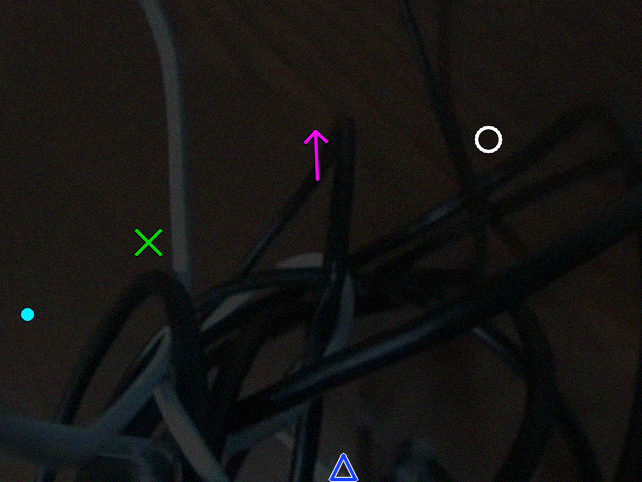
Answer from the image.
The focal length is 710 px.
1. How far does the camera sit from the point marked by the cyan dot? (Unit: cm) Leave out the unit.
33.9
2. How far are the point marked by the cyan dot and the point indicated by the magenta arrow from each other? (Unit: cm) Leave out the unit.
16.8
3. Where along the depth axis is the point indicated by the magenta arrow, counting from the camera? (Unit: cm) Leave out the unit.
31.8
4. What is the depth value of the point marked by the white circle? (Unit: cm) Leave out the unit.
28.4
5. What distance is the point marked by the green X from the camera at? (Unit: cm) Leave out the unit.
32.8
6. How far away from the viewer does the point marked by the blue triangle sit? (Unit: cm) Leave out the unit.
25.2
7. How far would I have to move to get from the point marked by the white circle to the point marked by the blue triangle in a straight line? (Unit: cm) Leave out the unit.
13.8
